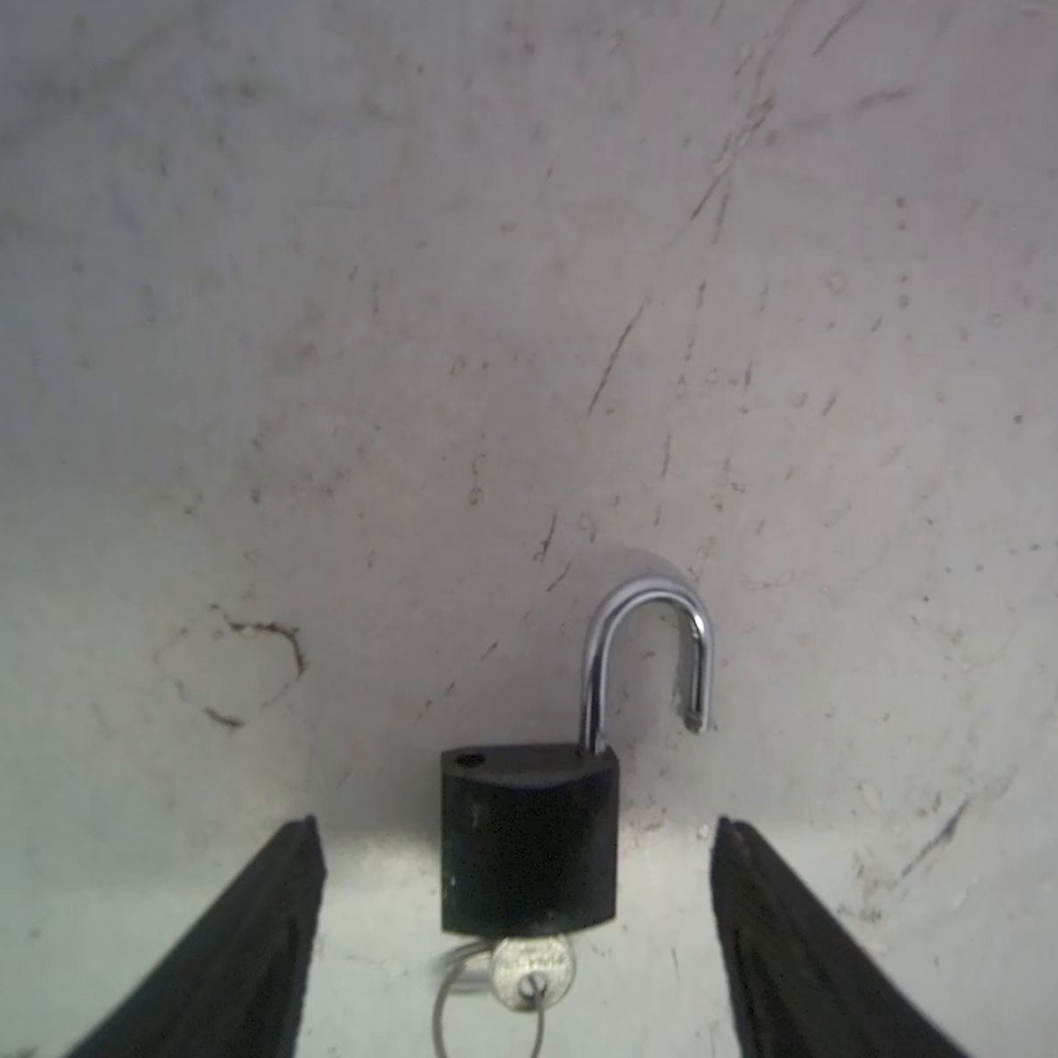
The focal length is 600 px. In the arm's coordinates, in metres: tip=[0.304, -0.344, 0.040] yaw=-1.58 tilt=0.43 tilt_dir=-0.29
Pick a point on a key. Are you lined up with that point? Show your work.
Key: at (532, 976)
Going straight down, the gripper lands at: (518, 860)
Offset right in the picture ~ 0.005 m
Offset up in the picture ~ -0.034 m
Picture right, in the arm's axes = (cos(yaw), sin(yaw)) = (cos(-1.58), sin(-1.58)) = (-0.009, -1.000)
Picture up, in the arm's axes = (-sin(yaw), cos(yaw)) = (1.000, -0.009)
Move = offset right * picture right + offset up * picture up = 0.005 * (-0.009, -1.000) + (-0.034) * (1.000, -0.009) = (-0.034, -0.005) m
Target = tip + move = (0.304, -0.344) + (-0.034, -0.005) = (0.270, -0.349) m
Length of the move = sqrt((-0.034)**2 + (-0.005)**2) = 0.034 m
Lined up (within 0.02 m)? 0.034 >= 0.02, so no
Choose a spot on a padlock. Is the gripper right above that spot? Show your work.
Padlock: at (528, 853)
Going straight down, the gripper lands at: (518, 860)
Offset right in the picture ~ 0.001 m
Offset up in the picture ~ 0.001 m
Picture right, in the arm's axes = (cos(yaw), sin(yaw)) = (cos(-1.58), sin(-1.58)) = (-0.009, -1.000)
Picture up, in the arm's axes = (-sin(yaw), cos(yaw)) = (1.000, -0.009)
Move = offset right * picture right + offset up * picture up = 0.001 * (-0.009, -1.000) + 0.001 * (1.000, -0.009) = (0.001, -0.001) m
Target = tip + move = (0.304, -0.344) + (0.001, -0.001) = (0.305, -0.345) m
Length of the move = sqrt(0.001**2 + (-0.001)**2) = 0.001 m
Lined up (within 0.02 m)? 0.001 < 0.02, so yes
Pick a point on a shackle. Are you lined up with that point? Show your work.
Shackle: at (597, 662)
Going straight down, the gripper lands at: (518, 860)
Offset right in the picture ~ 0.017 m
Offset up in the picture ~ 0.024 m
Picture right, in the arm's axes = (cos(yaw), sin(yaw)) = (cos(-1.58), sin(-1.58)) = (-0.009, -1.000)
Picture up, in the arm's axes = (-sin(yaw), cos(yaw)) = (1.000, -0.009)
Move = offset right * picture right + offset up * picture up = 0.017 * (-0.009, -1.000) + 0.024 * (1.000, -0.009) = (0.024, -0.017) m
Target = tip + move = (0.304, -0.344) + (0.024, -0.017) = (0.328, -0.361) m
Length of the move = sqrt(0.024**2 + (-0.017)**2) = 0.029 m
Lined up (within 0.02 m)? 0.029 >= 0.02, so no
